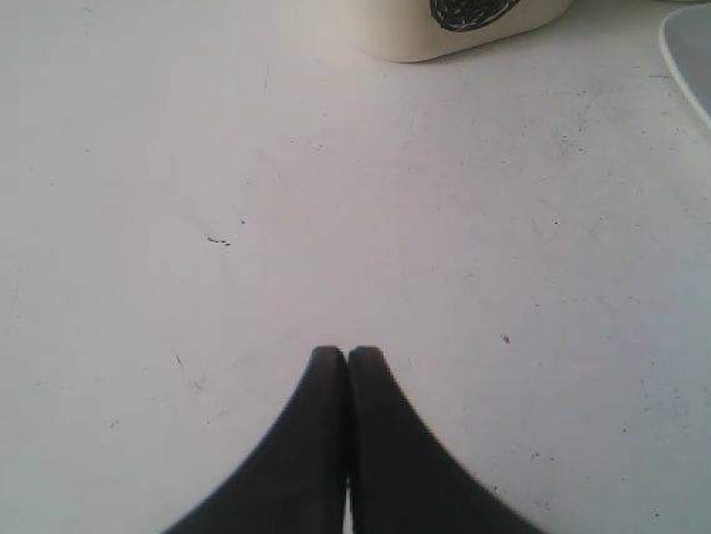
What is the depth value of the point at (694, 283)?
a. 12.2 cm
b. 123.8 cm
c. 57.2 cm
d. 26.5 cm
d

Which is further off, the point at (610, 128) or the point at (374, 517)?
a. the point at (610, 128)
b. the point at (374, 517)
a

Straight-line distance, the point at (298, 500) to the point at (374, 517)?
0.9 cm

